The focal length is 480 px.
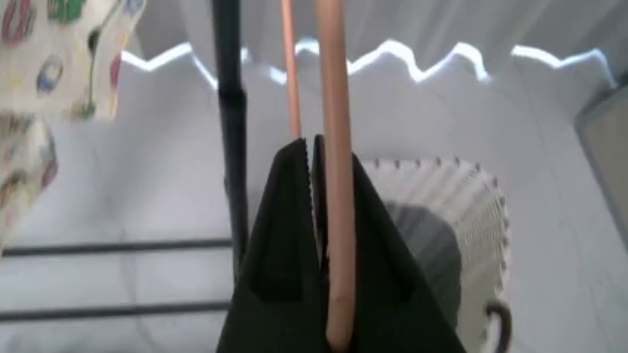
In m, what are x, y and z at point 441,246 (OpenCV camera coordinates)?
(0.233, 0.130, 0.922)

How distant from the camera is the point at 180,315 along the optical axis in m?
1.03

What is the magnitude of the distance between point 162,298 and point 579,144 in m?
1.15

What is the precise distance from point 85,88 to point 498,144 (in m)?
1.09

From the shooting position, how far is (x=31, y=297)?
998 millimetres

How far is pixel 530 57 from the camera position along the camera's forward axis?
1.42m

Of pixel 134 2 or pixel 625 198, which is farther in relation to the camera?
pixel 625 198

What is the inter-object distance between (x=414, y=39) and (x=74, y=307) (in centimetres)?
106.5

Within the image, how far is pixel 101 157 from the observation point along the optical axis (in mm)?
1138

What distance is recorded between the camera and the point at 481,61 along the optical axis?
137.9 centimetres

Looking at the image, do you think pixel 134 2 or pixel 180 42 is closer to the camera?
pixel 134 2

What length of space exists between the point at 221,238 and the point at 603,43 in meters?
1.18

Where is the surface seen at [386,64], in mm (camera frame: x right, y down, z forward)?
(195, -313, 1346)

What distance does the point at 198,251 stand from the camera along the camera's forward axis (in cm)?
108.9

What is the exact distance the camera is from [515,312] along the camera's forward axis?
1.15 meters

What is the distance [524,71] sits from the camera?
140.2 cm

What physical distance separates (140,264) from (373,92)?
74.4 centimetres

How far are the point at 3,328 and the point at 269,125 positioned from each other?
763 mm

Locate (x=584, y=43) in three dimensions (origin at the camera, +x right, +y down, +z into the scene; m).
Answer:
(0.745, -0.371, 1.386)

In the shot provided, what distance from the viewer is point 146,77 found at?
1229mm

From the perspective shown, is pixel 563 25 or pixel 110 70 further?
pixel 563 25
